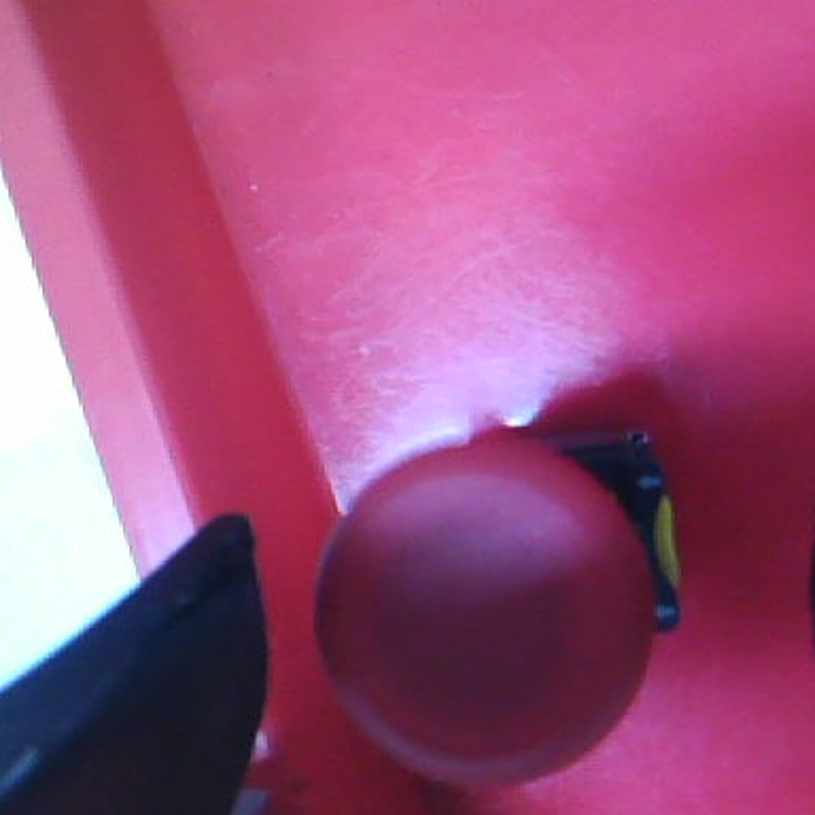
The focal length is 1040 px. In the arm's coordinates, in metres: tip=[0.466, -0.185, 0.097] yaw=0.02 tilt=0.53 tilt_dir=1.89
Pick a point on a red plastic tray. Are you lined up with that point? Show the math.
Red plastic tray: at (771, 143)
Spot straight below the gripper: (546, 585)
Error right in the image ≈ 0.030 m
Error up in the image ≈ 0.063 m
Image right, in the arm's axes = (cos(yaw), sin(yaw)) = (cos(0.02), sin(0.02)) = (1.000, 0.020)
Image up, in the arm's axes = (-sin(yaw), cos(yaw)) = (-0.020, 1.000)
Move = error right × image right + error up × image up = 0.030 × (1.000, 0.020) + 0.063 × (-0.020, 1.000) = (0.029, 0.064) m
New position = tip + move = (0.466, -0.185) + (0.029, 0.064) = (0.495, -0.121) m
Length of the move = √(0.029² + 0.064²) = 0.070 m
Lined up (within 0.02 m)? 0.070 ≥ 0.02, so no
